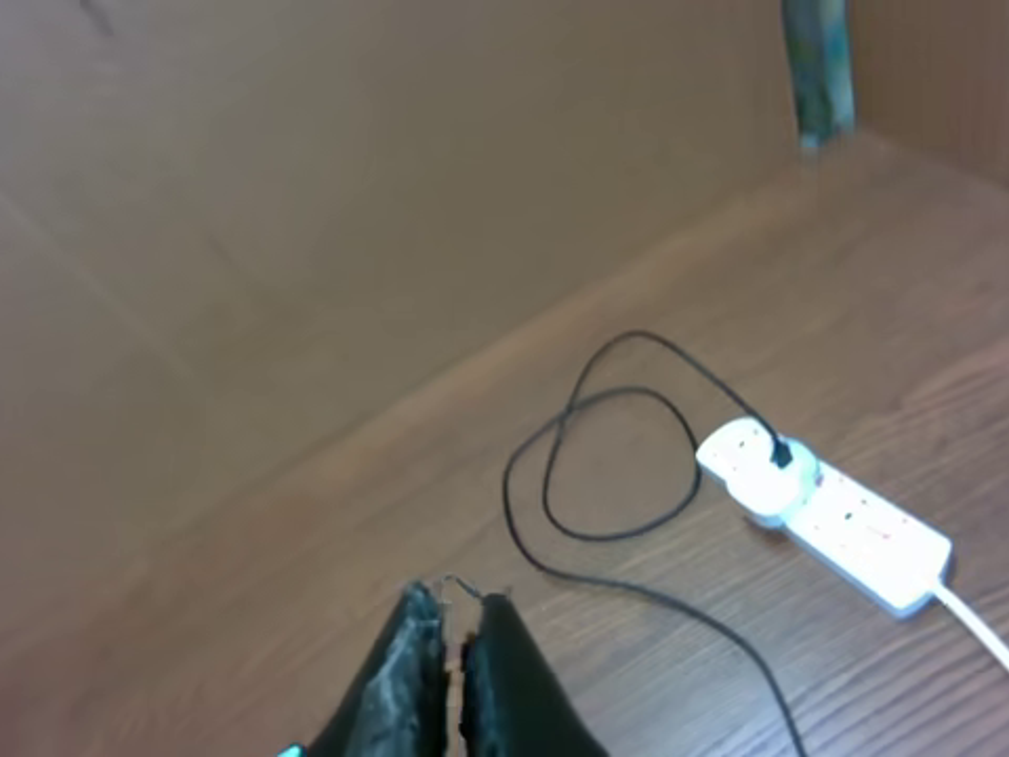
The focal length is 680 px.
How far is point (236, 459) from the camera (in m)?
0.910
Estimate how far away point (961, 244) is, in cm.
67.3
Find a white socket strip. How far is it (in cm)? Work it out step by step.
Pixel: (869, 539)
Opposite edges: (892, 613), (945, 538)
Size in the image = sqrt((945 - 892)^2 + (613 - 538)^2) = 92 px
True size ≈ 6.8 cm
Distance from the camera = focal length * true size / size in the image = 680 * 6.8 / 92 = 50.3 cm
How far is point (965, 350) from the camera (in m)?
0.600
